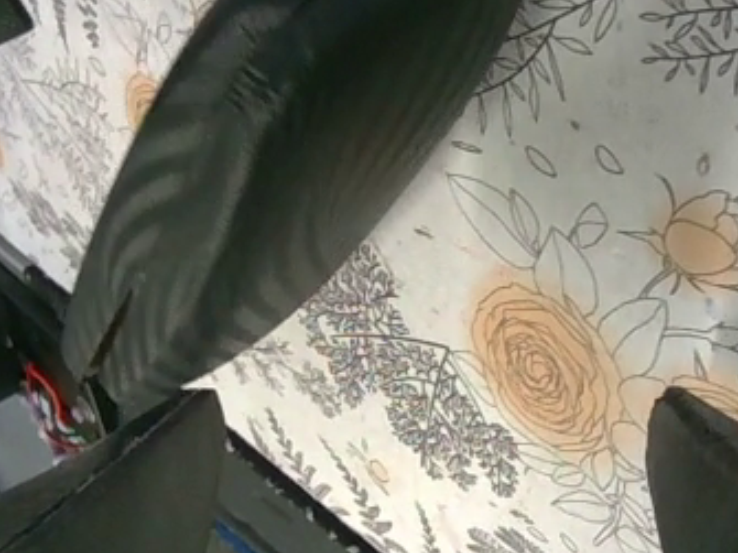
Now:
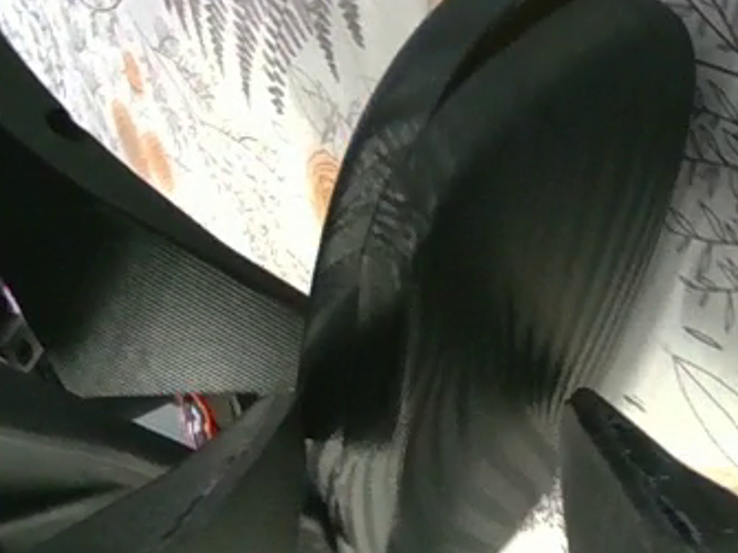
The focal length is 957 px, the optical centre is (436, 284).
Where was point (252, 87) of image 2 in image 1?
[67, 27]
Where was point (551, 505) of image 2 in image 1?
[372, 368]
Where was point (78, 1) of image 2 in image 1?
out of view
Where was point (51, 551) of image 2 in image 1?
on the gripper
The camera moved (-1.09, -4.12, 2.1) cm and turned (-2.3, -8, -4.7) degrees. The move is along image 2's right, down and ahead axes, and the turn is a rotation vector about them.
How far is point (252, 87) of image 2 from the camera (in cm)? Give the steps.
Match in image 1: (67, 27)
Lens distortion: small
With the camera's turn undone = (67, 27) rotated by (2.3, 8, 4.7) degrees = (233, -26)
Shift in y = -26 - 87 = -113 px
Pixels from centre = -26 - 284 = -310 px
Depth = (focal length * move down - pixels from centre * move ahead) / shift = (957 * (-4.12) - (-310) * 2.1) / (-113) = (-3942.84 - (-651)) / (-113) = -3291.84 / (-113) = 29.1 cm
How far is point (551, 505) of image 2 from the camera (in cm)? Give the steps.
Match in image 1: (372, 368)
Lens distortion: small
With the camera's turn undone = (372, 368) rotated by (2.3, 8, 4.7) degrees = (501, 329)
Shift in y = 329 - 505 = -176 px
Pixels from centre = 329 - 284 = 45 px
Depth = (focal length * move down - pixels from centre * move ahead) / shift = (957 * (-4.12) - 45 * 2.1) / (-176) = (-3942.84 - 94.5) / (-176) = -4037.34 / (-176) = 22.9 cm
